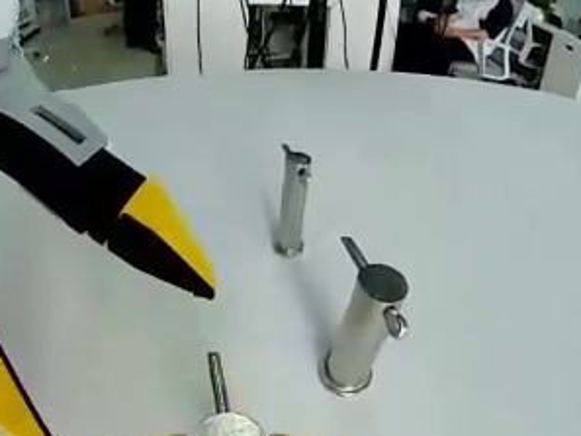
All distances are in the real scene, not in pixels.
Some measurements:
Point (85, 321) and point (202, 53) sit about 78.1 inches from each other.
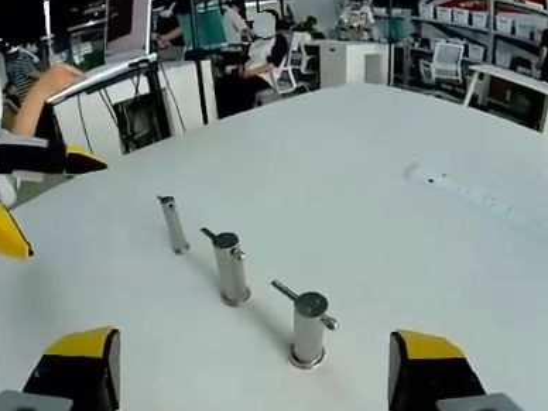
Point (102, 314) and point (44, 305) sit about 3.1 inches from each other.
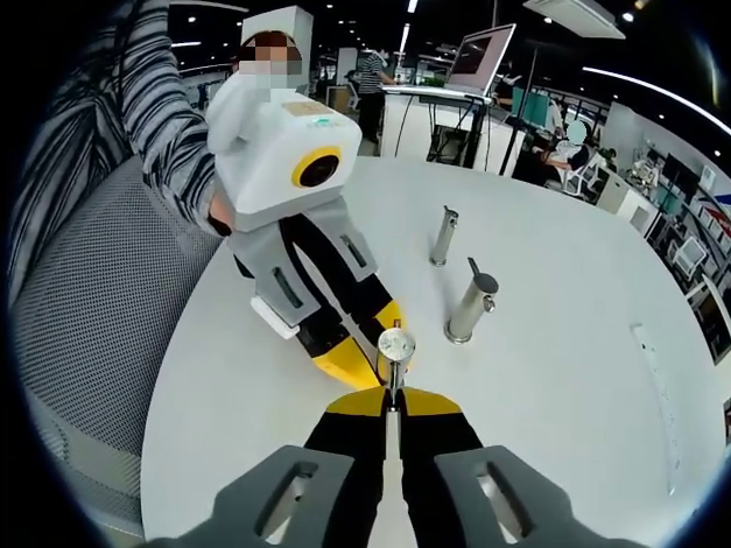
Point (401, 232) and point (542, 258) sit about 8.1 inches from each other.
